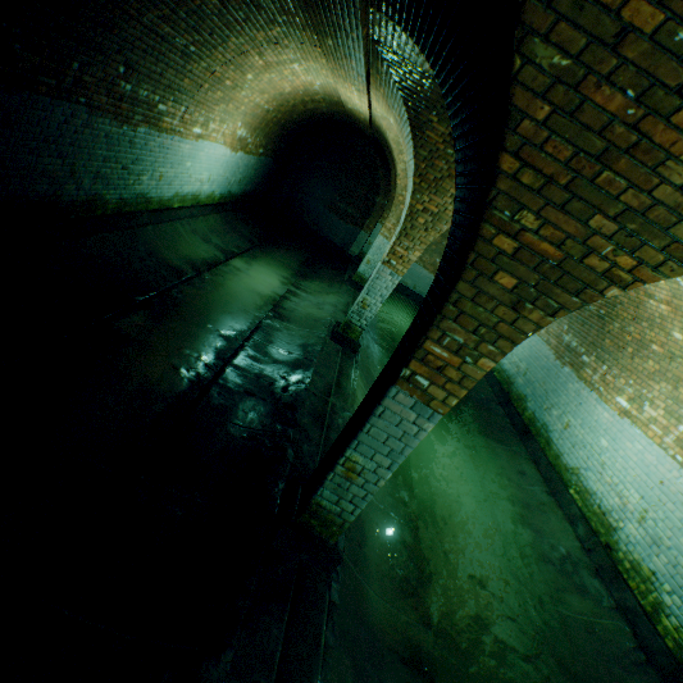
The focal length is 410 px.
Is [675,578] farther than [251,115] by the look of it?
No

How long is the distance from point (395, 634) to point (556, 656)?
2.37 meters

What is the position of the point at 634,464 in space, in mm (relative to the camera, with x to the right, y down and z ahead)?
(4699, 1956, 6887)

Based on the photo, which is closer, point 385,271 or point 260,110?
point 385,271

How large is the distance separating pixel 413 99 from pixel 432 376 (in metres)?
4.50

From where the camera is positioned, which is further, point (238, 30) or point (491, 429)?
point (491, 429)

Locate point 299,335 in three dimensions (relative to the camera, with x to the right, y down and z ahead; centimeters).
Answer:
(-87, -15, 824)

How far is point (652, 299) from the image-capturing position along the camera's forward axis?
7.35 m

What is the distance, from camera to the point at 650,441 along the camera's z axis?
684 centimetres

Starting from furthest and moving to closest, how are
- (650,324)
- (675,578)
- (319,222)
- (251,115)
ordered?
1. (319,222)
2. (251,115)
3. (650,324)
4. (675,578)

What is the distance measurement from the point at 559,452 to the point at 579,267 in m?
7.25

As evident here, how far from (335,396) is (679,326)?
5642 mm

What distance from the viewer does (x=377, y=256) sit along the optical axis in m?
12.6

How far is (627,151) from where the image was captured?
192cm

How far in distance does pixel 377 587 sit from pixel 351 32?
618 cm

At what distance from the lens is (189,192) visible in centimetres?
946

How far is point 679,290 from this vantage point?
21.5 feet

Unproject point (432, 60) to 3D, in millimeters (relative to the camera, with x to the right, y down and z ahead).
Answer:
(749, -2336, 3337)

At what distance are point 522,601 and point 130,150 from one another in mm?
8726

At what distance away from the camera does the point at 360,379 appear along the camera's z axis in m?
7.60

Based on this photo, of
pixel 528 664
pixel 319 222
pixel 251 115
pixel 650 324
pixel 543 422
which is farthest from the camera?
pixel 319 222

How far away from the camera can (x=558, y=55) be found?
5.64ft

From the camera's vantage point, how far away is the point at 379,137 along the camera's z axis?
13045 millimetres
